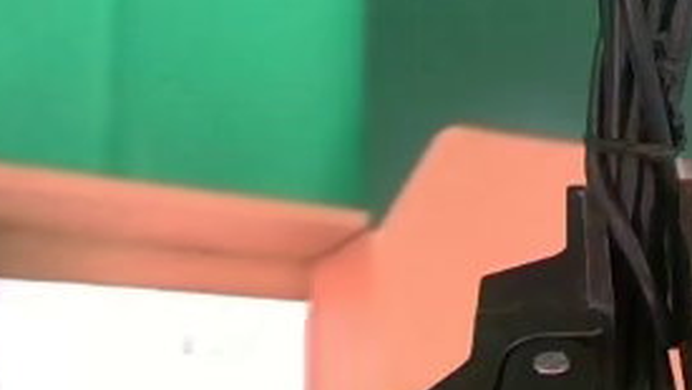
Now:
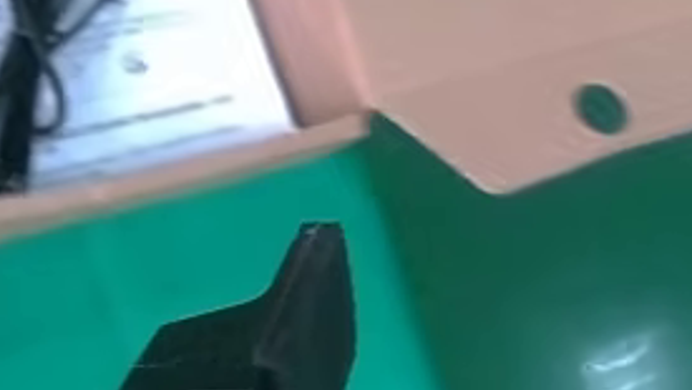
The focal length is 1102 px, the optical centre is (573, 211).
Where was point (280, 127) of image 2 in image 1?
out of view
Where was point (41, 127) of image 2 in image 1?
out of view
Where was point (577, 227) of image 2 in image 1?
out of view
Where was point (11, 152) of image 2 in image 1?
out of view
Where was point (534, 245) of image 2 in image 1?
out of view
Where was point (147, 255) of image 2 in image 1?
out of view
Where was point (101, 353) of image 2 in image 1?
out of view
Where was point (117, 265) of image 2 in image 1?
out of view
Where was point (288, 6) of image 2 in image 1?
out of view
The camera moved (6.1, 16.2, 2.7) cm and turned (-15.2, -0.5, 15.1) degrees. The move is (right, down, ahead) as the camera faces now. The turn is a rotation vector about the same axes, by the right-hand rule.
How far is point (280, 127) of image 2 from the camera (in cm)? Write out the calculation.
In image 1: out of view, so can't triangulate
Depth ≈ 40.3 cm
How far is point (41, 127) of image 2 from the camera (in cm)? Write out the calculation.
In image 1: out of view, so can't triangulate
Depth ≈ 35.9 cm
